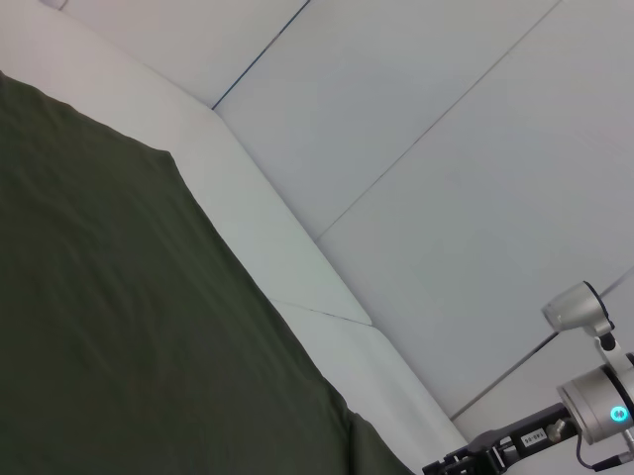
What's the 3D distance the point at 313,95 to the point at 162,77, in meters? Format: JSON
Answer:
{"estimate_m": 0.281}
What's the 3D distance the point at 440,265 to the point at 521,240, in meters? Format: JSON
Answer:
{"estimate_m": 0.129}
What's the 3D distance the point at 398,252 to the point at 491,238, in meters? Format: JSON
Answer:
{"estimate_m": 0.153}
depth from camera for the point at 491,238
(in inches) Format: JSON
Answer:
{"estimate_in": 36.8}
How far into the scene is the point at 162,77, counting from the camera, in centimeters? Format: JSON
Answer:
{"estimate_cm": 112.0}
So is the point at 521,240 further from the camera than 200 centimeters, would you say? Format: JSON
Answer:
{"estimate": false}
